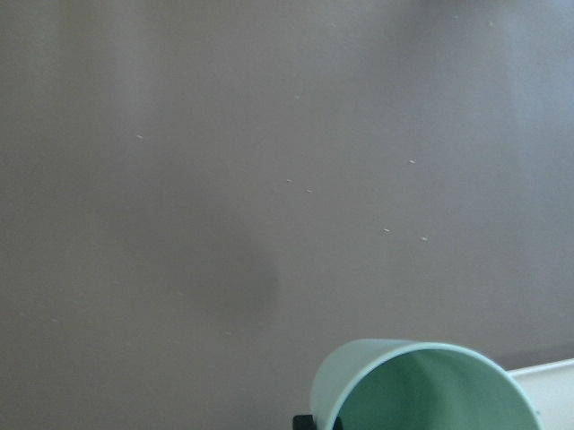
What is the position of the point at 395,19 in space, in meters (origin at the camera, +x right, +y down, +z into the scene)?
(0.089, -0.163, 0.343)

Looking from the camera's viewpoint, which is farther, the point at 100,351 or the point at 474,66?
the point at 474,66

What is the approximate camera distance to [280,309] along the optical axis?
11.55 inches

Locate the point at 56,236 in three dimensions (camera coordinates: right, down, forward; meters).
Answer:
(-0.149, 0.013, 0.270)

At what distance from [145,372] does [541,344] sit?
0.301 m

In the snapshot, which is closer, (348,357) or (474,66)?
(348,357)

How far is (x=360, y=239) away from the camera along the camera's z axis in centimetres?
31.2

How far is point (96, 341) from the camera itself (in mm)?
267

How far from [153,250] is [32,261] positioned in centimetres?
7.4

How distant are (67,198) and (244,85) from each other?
14.6 cm

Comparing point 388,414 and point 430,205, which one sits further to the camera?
point 430,205

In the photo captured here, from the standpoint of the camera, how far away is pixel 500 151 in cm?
34.7

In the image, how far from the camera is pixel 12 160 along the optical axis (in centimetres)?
27.1

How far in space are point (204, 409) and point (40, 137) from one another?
0.210 m

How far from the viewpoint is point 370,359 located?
0.199 metres

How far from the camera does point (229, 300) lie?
0.287 metres

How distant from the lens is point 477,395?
0.209 meters

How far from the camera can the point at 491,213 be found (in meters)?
0.338

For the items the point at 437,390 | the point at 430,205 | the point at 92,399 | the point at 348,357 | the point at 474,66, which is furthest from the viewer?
the point at 474,66

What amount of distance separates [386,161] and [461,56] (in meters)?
0.119

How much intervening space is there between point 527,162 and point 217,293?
277mm

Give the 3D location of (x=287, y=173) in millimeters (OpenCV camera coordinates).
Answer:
(0, -33, 307)

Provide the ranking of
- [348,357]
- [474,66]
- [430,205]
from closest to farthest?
[348,357] < [430,205] < [474,66]
